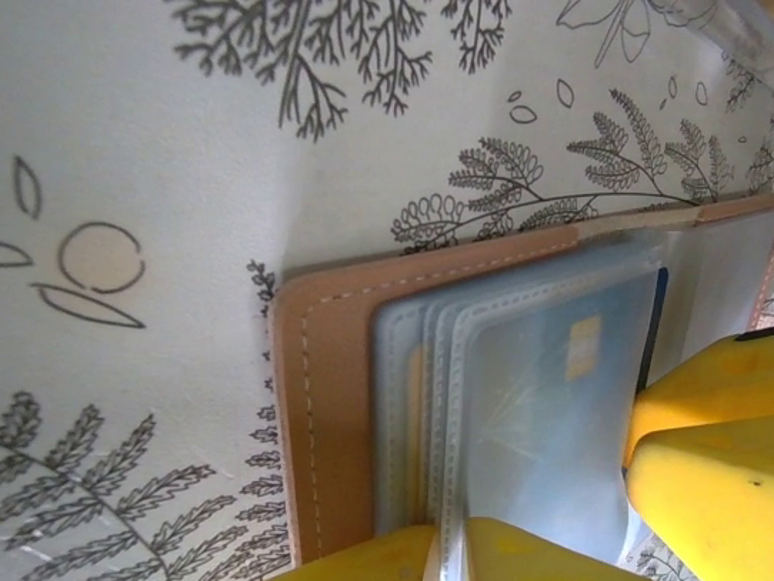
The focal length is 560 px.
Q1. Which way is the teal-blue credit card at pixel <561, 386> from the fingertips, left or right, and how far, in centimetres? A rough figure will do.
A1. 2 centimetres right

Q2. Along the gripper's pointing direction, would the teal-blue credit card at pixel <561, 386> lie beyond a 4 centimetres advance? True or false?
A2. false

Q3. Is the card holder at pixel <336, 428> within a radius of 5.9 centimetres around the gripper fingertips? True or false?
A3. true

